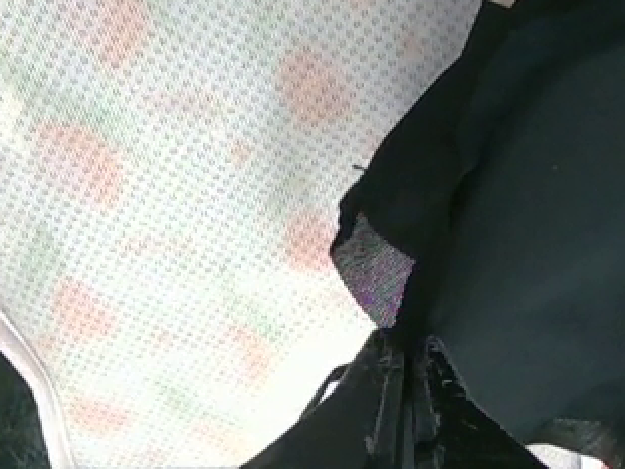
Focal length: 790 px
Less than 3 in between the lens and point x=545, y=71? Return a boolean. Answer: false
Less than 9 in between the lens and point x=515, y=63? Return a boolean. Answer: true
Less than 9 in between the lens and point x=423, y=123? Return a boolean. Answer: true
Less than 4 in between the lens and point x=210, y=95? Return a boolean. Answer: false
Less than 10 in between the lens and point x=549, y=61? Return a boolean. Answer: true
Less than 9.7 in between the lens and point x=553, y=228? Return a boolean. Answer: true
